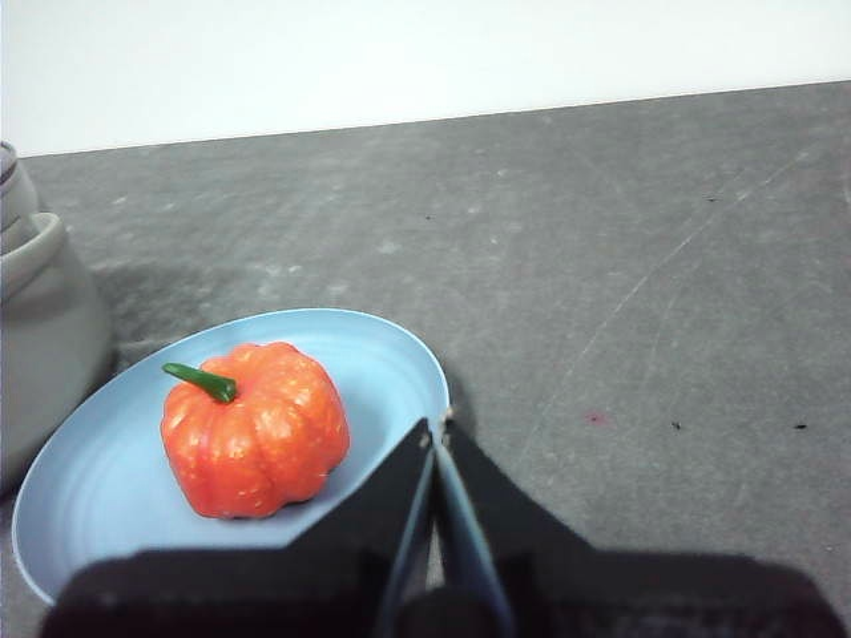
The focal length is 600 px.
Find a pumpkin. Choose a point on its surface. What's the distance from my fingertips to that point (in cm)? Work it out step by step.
Where the fingertips would meet: at (435, 432), depth: about 13.4 cm
Pumpkin: at (255, 428), depth: about 24.5 cm
Ahead = object depth - fingertip depth = 24.5 - 13.4 = 11.1 cm
Right of the fingertips: about -7.3 cm
Down from the fingertips: about 2.0 cm
Total distance = sqrt(ahead^2 + right^2 + down^2) = sqrt(11.1^2 + (-7.3)^2 + 2.0^2) = 13.4 cm
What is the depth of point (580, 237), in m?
0.445
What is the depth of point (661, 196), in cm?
48.0
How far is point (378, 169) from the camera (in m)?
0.632
